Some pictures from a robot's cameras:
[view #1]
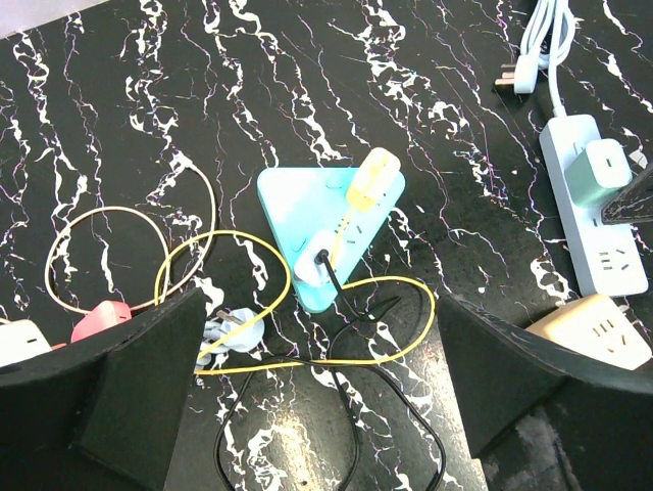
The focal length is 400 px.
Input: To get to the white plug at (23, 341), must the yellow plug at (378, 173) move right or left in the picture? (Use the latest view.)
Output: left
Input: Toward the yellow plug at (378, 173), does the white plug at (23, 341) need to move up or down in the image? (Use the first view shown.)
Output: up
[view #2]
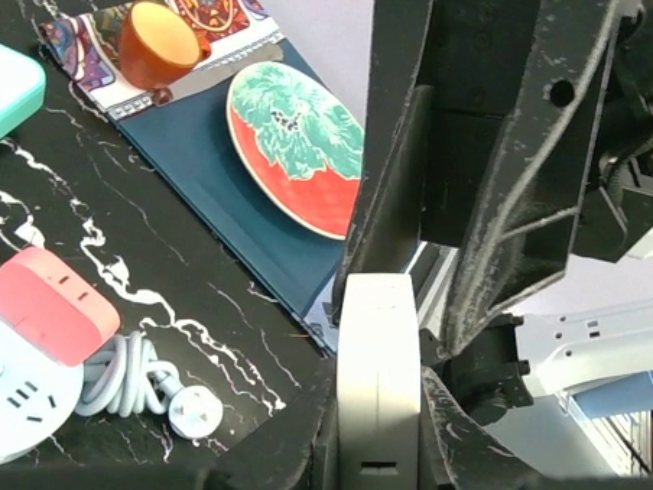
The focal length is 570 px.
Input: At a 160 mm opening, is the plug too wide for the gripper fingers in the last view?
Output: No.
